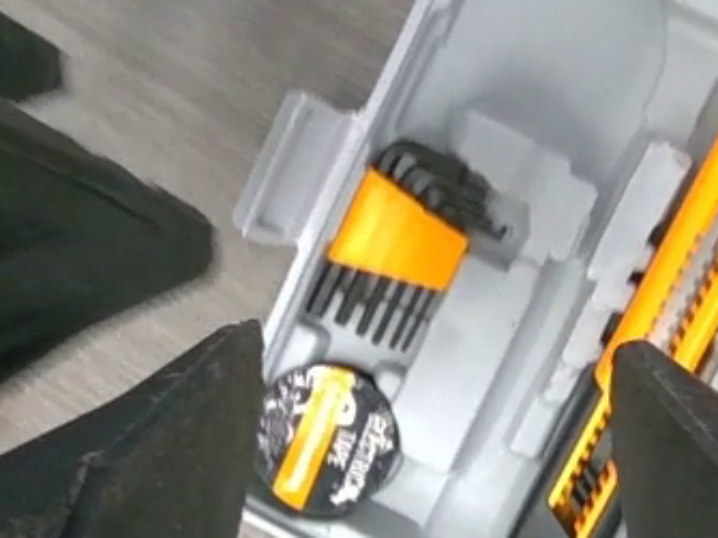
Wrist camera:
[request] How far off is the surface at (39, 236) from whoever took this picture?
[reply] Approximately 0.160 meters.
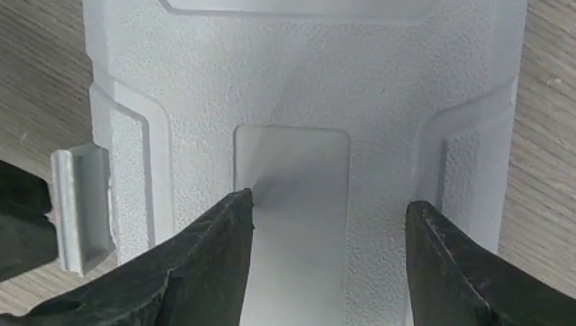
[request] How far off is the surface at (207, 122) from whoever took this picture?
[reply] Approximately 0.151 meters.
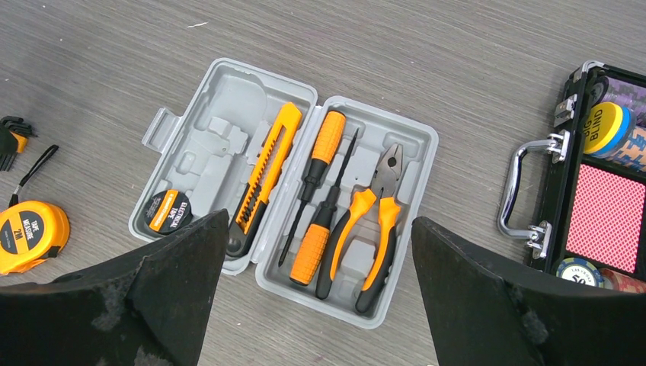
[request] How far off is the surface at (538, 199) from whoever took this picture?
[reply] Approximately 0.331 meters.
